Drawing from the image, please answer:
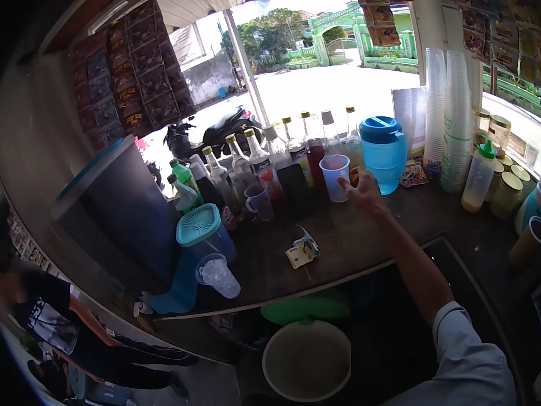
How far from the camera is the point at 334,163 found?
624 mm

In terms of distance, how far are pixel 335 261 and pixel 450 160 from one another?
47.7 centimetres

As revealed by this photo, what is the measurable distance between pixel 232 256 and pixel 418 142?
785 millimetres

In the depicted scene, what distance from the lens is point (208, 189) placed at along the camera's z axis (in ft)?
1.964

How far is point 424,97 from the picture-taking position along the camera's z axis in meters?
0.517

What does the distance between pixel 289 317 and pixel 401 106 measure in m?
0.868

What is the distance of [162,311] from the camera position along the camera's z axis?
0.515 m

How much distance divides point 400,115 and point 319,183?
385 mm

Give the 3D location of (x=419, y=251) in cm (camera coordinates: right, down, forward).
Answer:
(27.4, 9.1, 30.8)

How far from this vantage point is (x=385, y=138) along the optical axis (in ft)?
1.539

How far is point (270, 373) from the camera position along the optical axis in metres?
0.730

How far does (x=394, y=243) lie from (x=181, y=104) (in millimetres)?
657

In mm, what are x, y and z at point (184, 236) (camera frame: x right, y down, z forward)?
(-234, 88, 526)

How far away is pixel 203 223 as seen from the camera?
1.815ft

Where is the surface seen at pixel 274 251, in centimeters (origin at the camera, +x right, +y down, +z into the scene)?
(1.0, 13.8, 59.1)

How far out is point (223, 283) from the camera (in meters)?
0.463

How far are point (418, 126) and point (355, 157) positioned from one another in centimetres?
29.4

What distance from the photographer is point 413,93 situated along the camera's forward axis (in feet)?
1.769
